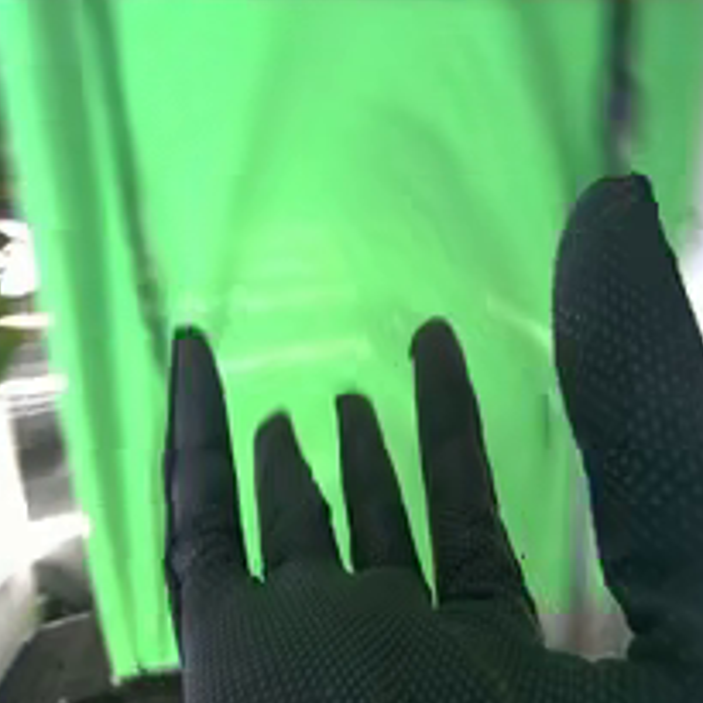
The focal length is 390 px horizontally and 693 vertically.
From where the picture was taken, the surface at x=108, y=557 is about 125 cm away.
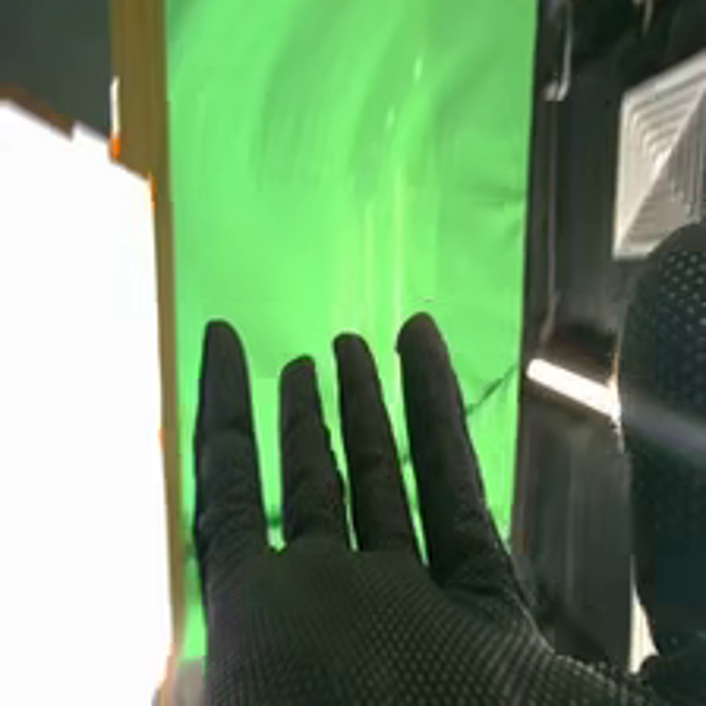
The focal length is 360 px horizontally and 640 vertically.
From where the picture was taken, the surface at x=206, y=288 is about 121 cm away.
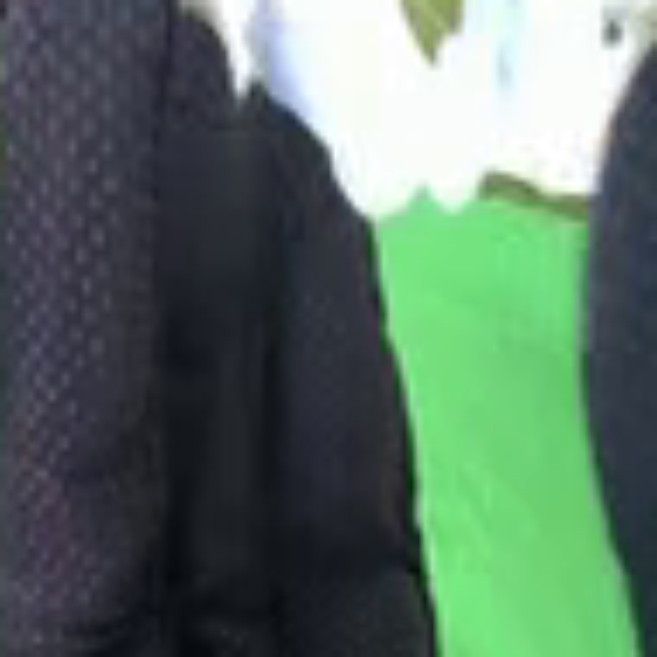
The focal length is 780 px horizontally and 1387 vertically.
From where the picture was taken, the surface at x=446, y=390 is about 128 cm away.
